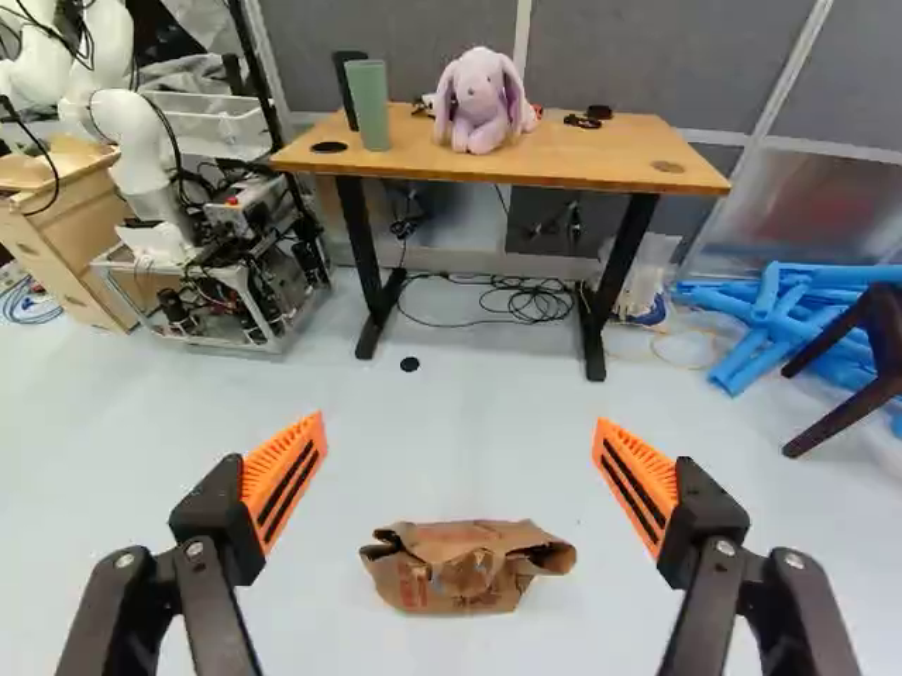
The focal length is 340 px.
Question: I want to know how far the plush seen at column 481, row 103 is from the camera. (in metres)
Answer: 0.770 metres

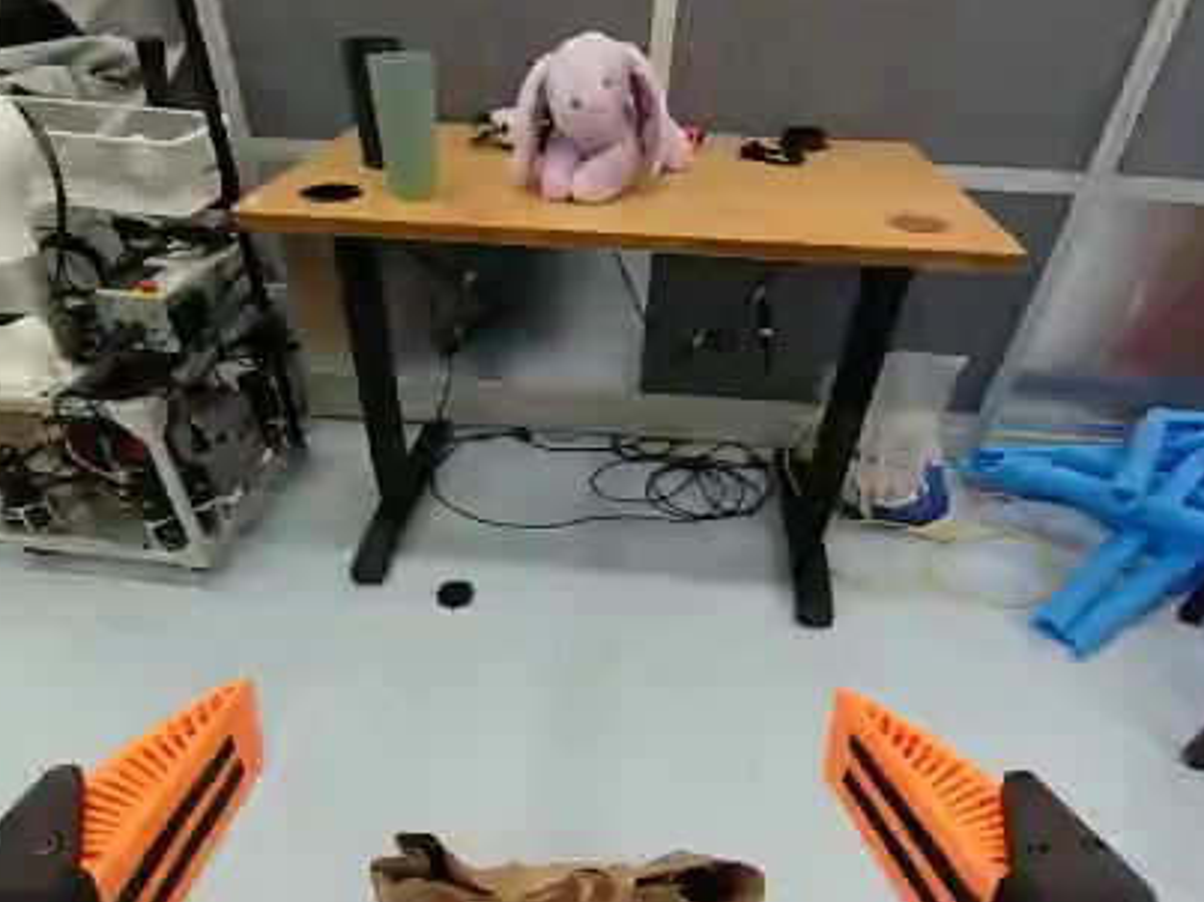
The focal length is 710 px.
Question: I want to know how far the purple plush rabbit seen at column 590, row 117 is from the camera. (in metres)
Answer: 0.971 metres

